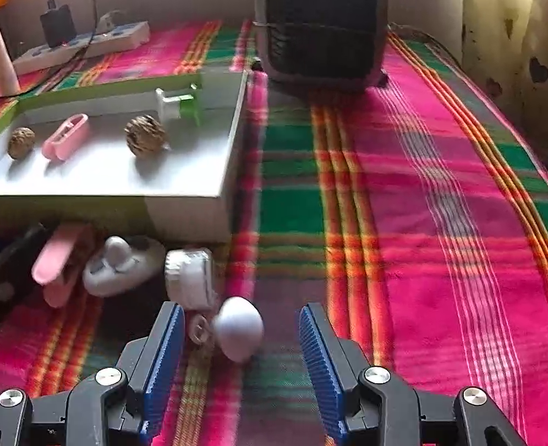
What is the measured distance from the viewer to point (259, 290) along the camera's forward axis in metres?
0.161

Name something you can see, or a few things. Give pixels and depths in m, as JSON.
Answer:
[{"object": "dark fan heater", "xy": [321, 16], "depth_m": 0.243}, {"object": "pink clip", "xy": [60, 261], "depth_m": 0.142}, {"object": "shallow green-sided box", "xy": [87, 209], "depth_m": 0.161}, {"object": "white duck toy", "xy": [120, 267], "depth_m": 0.144}, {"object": "white round case", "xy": [190, 278], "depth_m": 0.137}]

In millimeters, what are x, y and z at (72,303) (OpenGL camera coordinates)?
(-105, -43, -152)

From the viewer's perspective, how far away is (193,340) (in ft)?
0.457

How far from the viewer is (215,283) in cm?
15.9

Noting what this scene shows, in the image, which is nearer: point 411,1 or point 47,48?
point 47,48

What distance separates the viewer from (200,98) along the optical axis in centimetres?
26.5

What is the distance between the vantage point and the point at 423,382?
128mm

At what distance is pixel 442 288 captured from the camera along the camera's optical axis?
160 mm

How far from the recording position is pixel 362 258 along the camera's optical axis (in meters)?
0.173

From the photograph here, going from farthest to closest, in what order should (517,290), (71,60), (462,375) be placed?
(71,60)
(517,290)
(462,375)

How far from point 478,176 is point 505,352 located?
13.7 cm

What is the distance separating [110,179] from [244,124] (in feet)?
0.351

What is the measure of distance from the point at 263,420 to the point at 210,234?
0.311 feet

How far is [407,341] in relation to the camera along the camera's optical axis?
0.465 ft

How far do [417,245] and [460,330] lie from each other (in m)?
0.054

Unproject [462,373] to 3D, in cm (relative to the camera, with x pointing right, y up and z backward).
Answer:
(8.9, -6.8, -12.9)

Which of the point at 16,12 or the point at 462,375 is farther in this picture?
the point at 16,12
